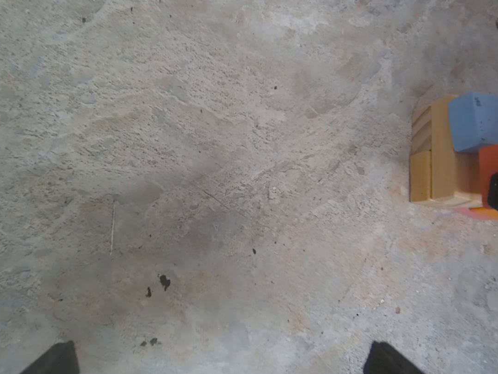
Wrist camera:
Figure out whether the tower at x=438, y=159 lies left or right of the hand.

Right.

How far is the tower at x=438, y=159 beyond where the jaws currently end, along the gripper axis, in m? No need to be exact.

About 0.11 metres.

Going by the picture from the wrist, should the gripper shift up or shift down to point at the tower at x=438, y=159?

Up.

